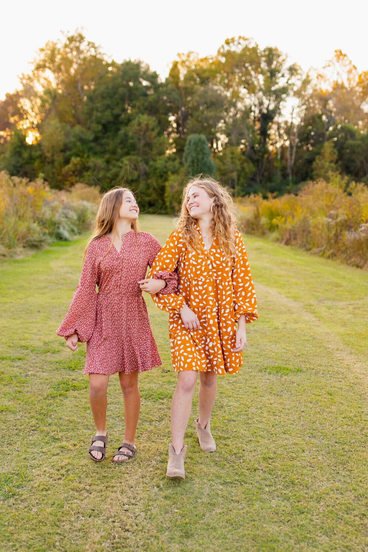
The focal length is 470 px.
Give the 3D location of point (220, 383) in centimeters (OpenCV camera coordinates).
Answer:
(30, 89, 389)

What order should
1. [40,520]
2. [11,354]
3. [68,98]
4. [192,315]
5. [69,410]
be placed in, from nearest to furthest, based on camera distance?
[40,520], [192,315], [69,410], [11,354], [68,98]

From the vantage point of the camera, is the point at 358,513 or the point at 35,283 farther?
the point at 35,283

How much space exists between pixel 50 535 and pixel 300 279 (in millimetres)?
6963

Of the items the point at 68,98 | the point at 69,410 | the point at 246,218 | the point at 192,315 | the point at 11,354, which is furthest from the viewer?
the point at 68,98

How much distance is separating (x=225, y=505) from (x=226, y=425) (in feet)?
2.86

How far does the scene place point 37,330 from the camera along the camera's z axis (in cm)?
523

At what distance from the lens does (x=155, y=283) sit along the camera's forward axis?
257 centimetres

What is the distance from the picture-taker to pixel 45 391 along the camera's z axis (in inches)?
144

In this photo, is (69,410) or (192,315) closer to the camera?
(192,315)

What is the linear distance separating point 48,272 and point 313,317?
501cm

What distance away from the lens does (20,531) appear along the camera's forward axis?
6.79ft

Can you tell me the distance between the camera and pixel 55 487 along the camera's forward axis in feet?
7.89

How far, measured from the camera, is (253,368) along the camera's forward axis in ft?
13.8

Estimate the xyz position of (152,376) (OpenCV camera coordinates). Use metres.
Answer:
(-0.27, 0.87, 4.06)

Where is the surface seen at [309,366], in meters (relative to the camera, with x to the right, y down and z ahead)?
(1.13, 0.82, 4.23)

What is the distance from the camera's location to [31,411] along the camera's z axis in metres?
3.30

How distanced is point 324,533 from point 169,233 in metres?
13.6

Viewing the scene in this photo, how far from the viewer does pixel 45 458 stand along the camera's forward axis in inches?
106

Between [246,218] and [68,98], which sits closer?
[246,218]

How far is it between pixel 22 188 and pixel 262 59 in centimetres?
3087

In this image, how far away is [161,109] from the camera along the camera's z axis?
35606 millimetres

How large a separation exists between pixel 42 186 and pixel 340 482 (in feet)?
41.0
